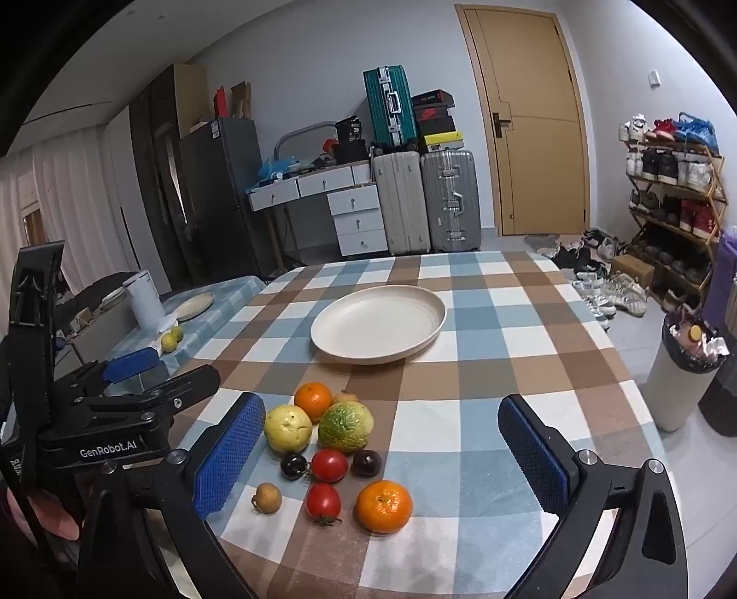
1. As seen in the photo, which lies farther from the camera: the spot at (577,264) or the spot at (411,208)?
The spot at (411,208).
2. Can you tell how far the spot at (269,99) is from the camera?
1.88 meters.
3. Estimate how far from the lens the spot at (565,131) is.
1.69 meters.
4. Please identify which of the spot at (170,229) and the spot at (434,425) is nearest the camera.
The spot at (434,425).
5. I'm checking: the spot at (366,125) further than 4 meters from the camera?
No.
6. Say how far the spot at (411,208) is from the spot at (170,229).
2.40 meters.
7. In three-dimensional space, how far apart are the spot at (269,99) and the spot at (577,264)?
2.85 meters.
